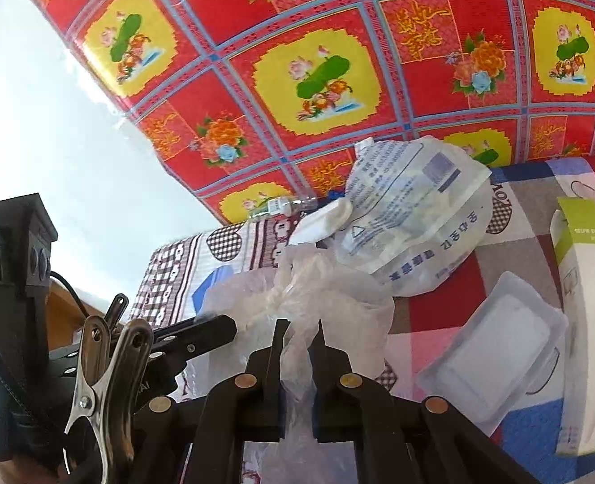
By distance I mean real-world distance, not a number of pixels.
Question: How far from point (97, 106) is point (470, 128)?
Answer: 17.8 inches

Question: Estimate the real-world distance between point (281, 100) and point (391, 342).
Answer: 9.9 inches

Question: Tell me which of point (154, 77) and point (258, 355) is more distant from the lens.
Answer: point (154, 77)

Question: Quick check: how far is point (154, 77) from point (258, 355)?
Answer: 11.2 inches

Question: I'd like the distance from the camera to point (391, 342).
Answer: 8.6 inches

